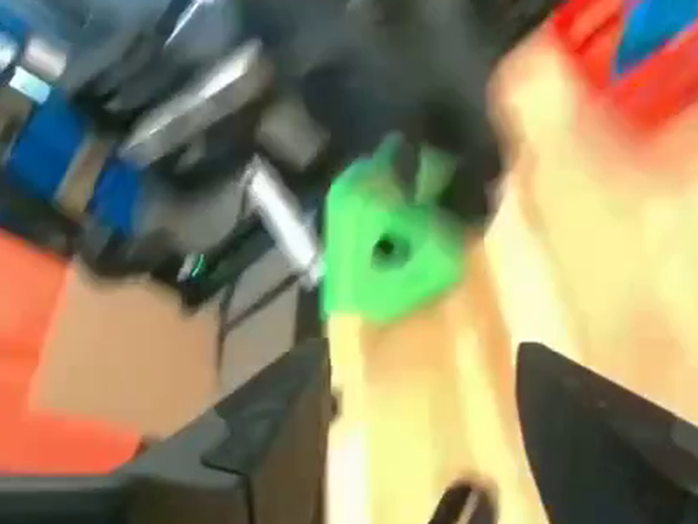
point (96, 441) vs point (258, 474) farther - point (96, 441)
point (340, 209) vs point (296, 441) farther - point (340, 209)
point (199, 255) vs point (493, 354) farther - point (199, 255)
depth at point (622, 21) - 15.6 inches
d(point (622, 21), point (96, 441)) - 81.9 inches
